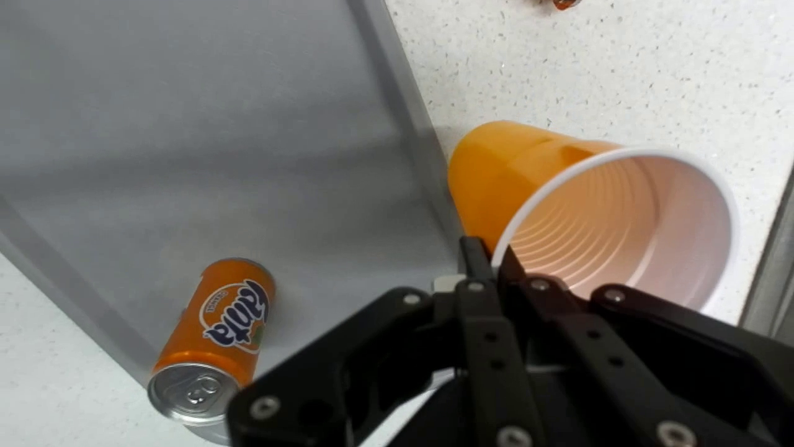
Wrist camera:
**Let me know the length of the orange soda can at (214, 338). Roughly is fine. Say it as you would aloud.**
eleven centimetres

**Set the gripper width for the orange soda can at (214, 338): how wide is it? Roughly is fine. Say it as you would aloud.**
five centimetres

